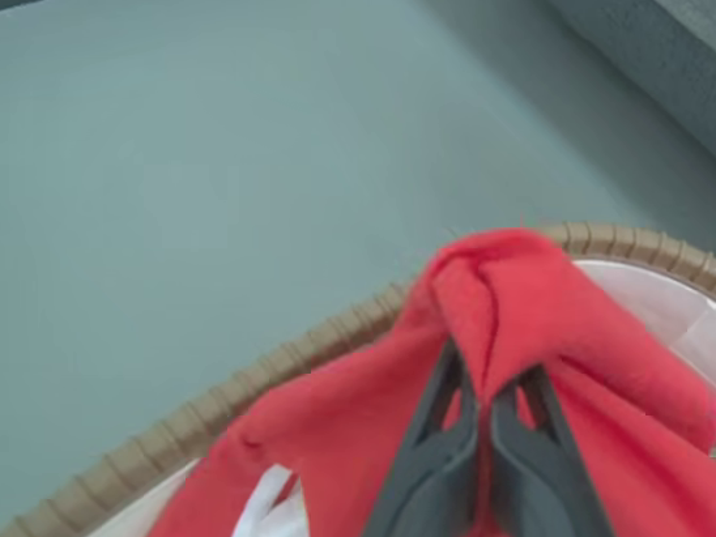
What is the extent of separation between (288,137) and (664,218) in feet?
0.733

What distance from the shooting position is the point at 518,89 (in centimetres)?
39.8

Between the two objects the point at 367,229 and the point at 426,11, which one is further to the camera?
the point at 426,11

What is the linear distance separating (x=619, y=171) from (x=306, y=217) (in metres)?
0.190

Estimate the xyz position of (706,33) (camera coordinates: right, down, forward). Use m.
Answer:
(0.165, -0.114, 0.283)

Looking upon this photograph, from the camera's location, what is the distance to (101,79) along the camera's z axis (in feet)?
1.237

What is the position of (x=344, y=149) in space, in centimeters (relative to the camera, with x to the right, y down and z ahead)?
(-0.6, -6.6, 36.7)

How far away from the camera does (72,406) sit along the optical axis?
28.8 cm

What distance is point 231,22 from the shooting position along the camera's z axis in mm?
407

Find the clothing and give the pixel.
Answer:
(634, 459)

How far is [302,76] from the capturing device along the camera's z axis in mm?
391

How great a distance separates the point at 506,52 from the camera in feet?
1.352

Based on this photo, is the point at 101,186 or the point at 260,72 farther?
the point at 260,72

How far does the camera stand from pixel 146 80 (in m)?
0.379

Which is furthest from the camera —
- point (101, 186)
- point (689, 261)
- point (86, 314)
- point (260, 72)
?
point (260, 72)

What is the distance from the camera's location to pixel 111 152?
0.355m

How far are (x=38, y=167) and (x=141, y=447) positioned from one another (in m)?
0.248

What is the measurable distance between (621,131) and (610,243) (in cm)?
24.1
